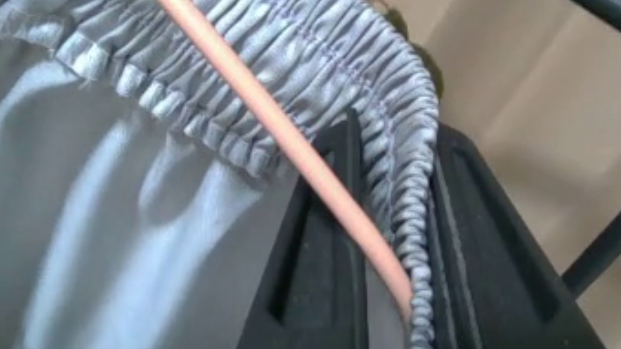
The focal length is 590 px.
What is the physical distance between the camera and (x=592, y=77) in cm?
53.0

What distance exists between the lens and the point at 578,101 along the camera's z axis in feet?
1.789

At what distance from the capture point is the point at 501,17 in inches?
21.27

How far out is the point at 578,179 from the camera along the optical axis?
1.896 feet
